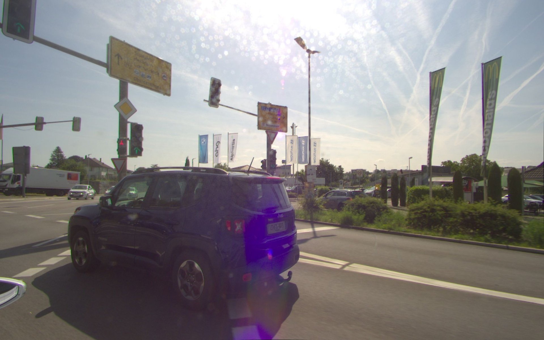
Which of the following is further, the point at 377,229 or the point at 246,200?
the point at 377,229

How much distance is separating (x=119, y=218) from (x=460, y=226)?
8952mm

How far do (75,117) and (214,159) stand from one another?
17.0 m

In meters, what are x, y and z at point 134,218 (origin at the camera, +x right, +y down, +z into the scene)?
(-1.89, 0.57, 3.80)

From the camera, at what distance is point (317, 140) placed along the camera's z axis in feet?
126

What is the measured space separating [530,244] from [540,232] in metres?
0.37

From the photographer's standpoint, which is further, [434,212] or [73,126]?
[73,126]

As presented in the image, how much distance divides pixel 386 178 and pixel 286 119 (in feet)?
47.8

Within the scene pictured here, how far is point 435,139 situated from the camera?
707 inches

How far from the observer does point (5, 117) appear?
45714 millimetres

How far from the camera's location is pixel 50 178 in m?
37.4

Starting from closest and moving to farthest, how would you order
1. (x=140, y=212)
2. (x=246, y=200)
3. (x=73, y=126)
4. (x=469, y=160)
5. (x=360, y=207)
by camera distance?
1. (x=246, y=200)
2. (x=140, y=212)
3. (x=360, y=207)
4. (x=73, y=126)
5. (x=469, y=160)

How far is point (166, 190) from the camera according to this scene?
3.57m

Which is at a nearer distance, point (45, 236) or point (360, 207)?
point (45, 236)

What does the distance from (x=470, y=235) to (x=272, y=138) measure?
421 inches

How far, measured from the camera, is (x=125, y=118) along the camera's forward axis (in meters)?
9.86

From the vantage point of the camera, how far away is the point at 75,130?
21.1 metres

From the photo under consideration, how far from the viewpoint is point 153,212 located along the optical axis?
369 centimetres

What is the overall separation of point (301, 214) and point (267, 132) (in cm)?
1295

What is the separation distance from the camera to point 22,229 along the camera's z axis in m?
8.50

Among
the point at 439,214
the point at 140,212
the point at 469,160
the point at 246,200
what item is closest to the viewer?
the point at 246,200

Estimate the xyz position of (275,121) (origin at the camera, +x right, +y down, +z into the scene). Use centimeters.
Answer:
(20, -302, 1633)

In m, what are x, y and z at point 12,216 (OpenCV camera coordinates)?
(-10.87, 1.64, 11.64)
